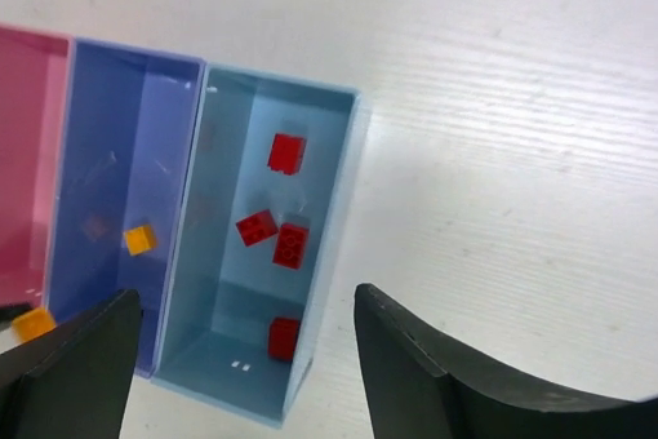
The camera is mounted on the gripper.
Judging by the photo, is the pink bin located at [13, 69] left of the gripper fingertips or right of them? left
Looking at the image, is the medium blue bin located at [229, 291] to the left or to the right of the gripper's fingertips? left
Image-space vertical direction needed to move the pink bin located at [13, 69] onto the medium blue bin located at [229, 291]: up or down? down
